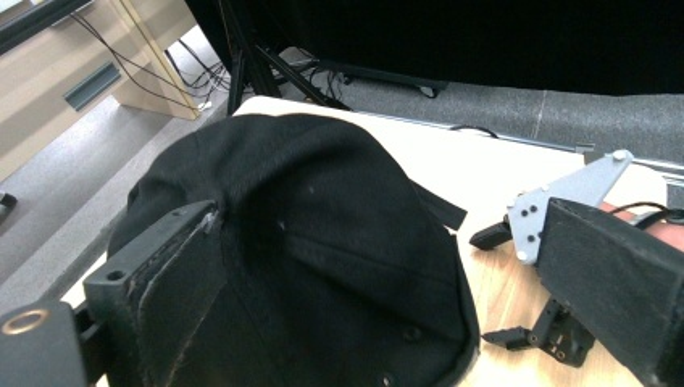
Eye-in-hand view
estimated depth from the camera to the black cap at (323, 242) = 6 inches.
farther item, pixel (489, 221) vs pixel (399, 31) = Pixel (399, 31).
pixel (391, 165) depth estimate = 6 inches.
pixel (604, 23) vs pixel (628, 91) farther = Pixel (628, 91).
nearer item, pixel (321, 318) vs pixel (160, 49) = Pixel (321, 318).
